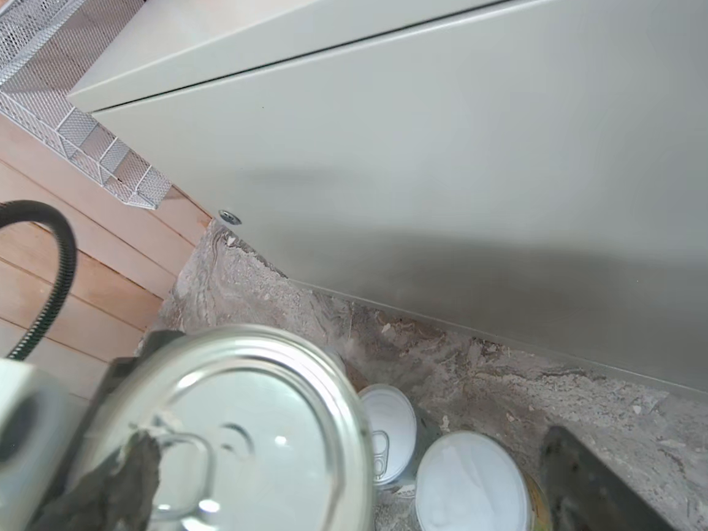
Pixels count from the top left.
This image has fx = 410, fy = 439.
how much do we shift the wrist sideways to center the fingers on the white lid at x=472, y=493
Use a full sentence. Laterally, the white lid at x=472, y=493 lies away from the gripper tips by 8.8 cm right.
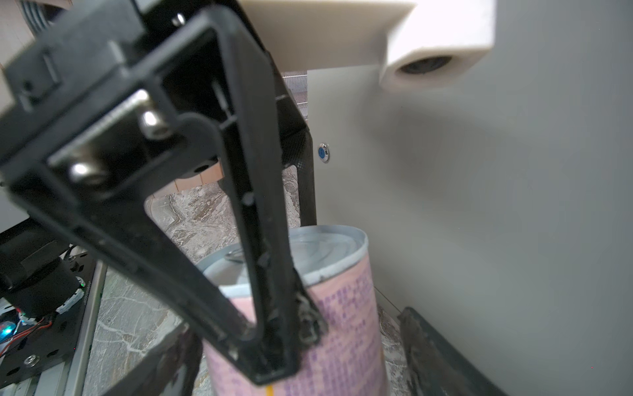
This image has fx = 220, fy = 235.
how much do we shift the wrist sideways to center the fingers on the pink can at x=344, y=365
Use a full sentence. Laterally, the pink can at x=344, y=365 lies away from the gripper tips by 1.4 cm right.
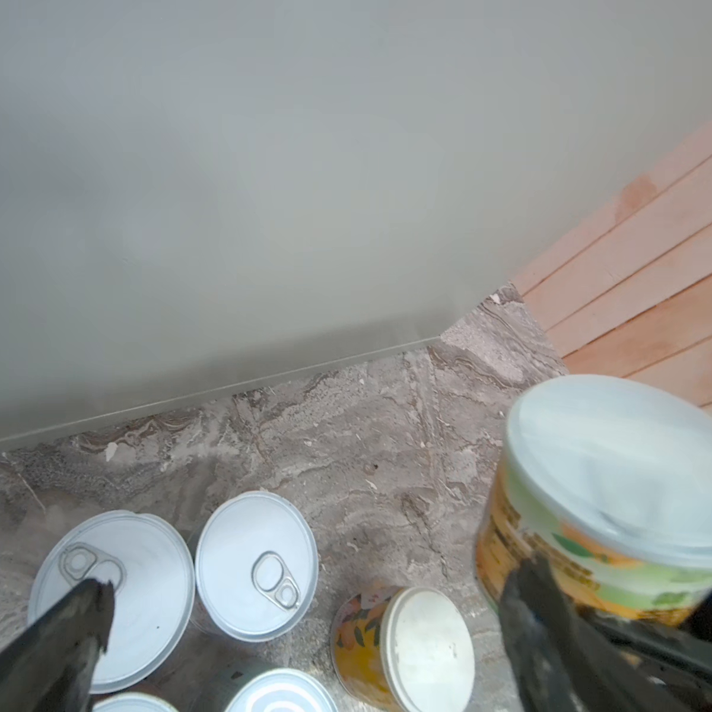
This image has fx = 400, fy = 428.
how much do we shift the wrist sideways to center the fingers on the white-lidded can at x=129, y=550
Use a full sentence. Laterally, the white-lidded can at x=129, y=550 lies away from the gripper tips by 8.8 cm left.
